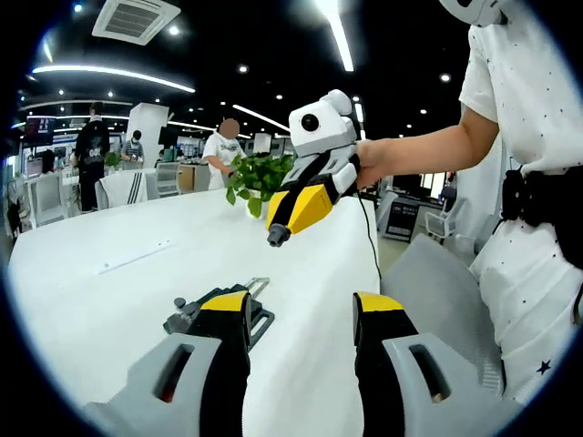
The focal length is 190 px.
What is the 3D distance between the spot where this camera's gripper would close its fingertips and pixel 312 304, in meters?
0.267

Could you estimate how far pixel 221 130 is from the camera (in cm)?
157.5

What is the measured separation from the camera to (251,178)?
0.790 metres

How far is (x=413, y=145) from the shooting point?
25.2cm

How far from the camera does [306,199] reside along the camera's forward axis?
0.159 m

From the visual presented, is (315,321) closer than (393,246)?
Yes

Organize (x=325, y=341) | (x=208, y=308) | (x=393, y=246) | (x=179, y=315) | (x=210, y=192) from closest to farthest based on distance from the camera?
(x=208, y=308) < (x=179, y=315) < (x=325, y=341) < (x=210, y=192) < (x=393, y=246)

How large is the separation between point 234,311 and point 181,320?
205mm

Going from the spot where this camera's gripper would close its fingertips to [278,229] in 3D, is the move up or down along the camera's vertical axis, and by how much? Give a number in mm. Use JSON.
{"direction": "up", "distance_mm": 44}

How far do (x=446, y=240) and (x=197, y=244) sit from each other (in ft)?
8.385

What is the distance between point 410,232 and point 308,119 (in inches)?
120.13

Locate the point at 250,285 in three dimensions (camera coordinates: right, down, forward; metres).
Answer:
(-0.089, 0.141, 0.336)

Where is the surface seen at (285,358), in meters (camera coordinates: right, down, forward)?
(-0.018, 0.213, 0.217)

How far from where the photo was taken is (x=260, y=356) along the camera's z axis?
0.214 metres

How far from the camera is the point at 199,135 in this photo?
222.07 inches

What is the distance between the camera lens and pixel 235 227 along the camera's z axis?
71.8 centimetres

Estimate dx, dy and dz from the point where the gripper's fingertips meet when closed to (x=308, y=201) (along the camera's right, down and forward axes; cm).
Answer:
(0.5, -6.6, 4.0)

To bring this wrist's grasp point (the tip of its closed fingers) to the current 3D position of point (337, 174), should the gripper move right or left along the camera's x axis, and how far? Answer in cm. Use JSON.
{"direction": "right", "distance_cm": 3.4}

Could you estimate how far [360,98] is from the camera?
3876 millimetres

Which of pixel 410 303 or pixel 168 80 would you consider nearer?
pixel 410 303

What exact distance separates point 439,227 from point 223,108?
6.350m

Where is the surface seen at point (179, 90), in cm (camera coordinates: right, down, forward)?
(-313.9, -320.3, 364.3)

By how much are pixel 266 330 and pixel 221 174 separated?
157.8 centimetres

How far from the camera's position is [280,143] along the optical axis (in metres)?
5.695

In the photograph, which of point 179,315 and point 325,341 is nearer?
point 179,315

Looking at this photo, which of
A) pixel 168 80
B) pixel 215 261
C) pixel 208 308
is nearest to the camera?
pixel 208 308

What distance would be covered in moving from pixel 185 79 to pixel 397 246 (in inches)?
216.65
